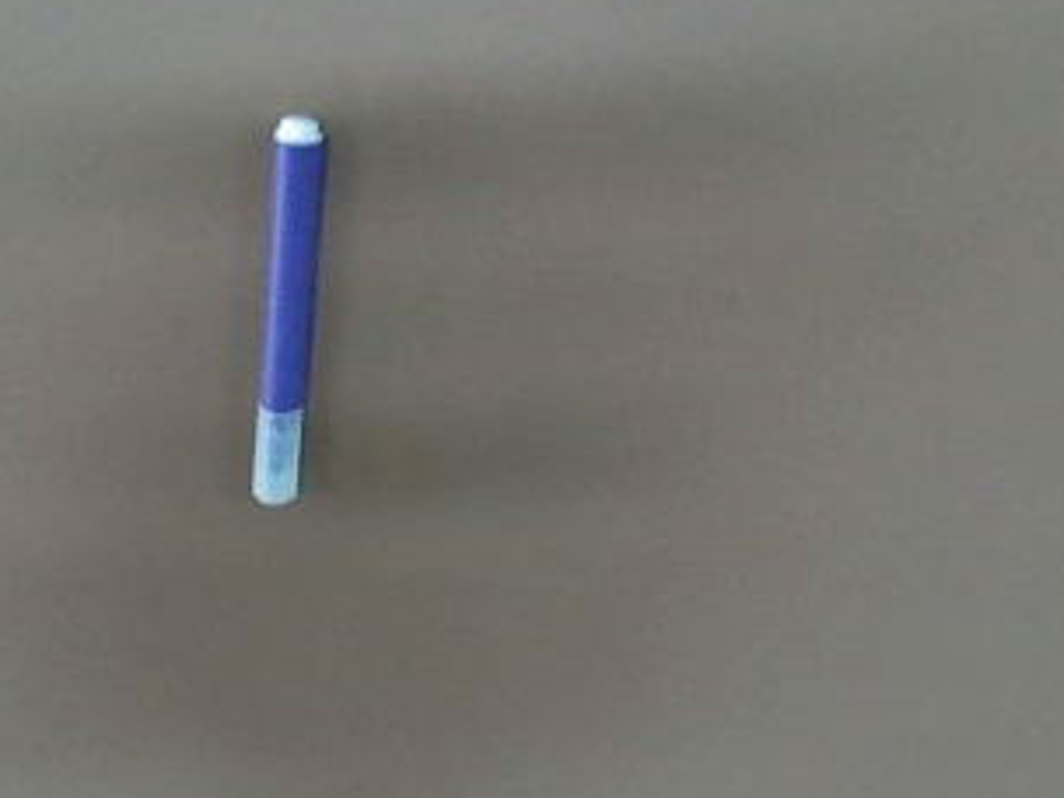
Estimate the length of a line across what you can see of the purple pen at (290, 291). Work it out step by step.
True size ≈ 13.4 cm
Opposite edges: (277, 502), (302, 118)
Apparent size = √((302 − 277)² + (502 − 118)²) = 385 px
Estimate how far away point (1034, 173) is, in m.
0.43
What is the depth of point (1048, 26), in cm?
41.0
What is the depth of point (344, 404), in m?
0.47
